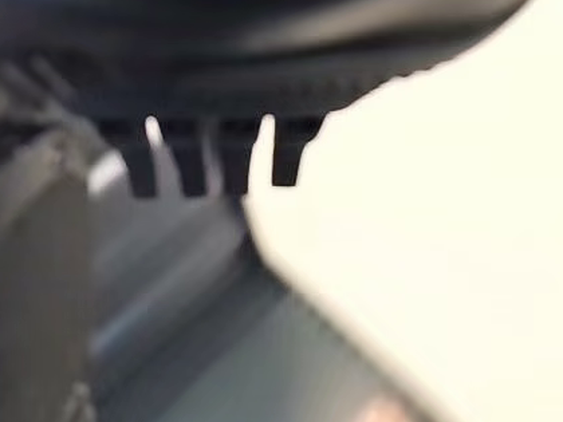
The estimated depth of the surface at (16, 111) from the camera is 2.4 inches.
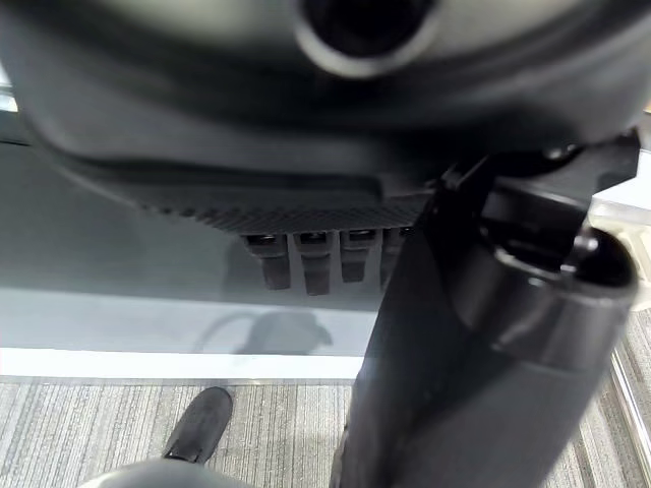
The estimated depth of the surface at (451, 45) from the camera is 1.6 inches.
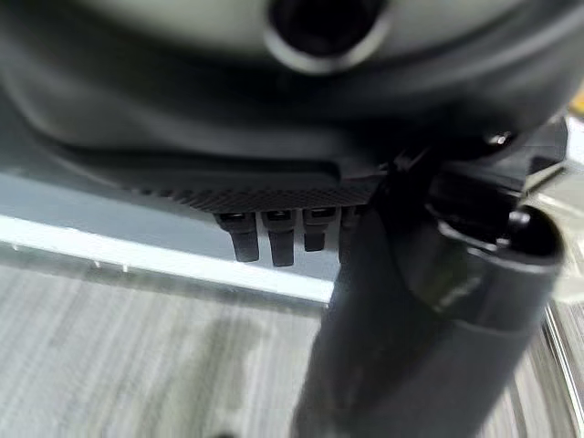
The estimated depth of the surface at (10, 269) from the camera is 16.6 inches.
